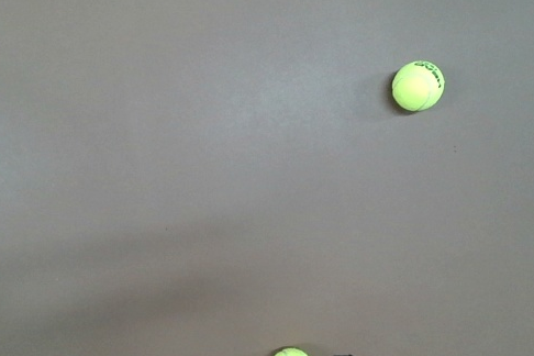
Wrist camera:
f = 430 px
Ignore everything else; how wide is the tennis ball at (418, 82)?
(a) 0.9 inches
(b) 2.6 inches
(c) 0.6 inches
(d) 1.6 inches
Answer: b
